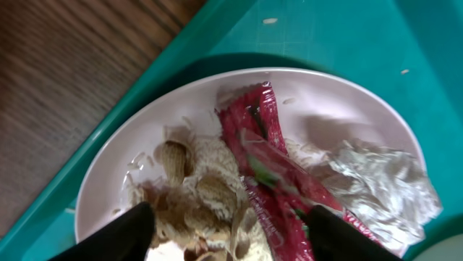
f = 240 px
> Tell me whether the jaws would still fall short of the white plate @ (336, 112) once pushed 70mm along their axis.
nope
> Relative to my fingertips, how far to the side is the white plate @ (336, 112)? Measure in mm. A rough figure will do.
Close to 53mm right.
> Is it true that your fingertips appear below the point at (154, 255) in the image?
Nope.
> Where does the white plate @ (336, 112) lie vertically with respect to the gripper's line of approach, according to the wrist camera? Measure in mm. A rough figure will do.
Offset is 29mm up.
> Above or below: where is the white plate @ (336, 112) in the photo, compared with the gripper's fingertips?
In the photo, the white plate @ (336, 112) is above the gripper's fingertips.
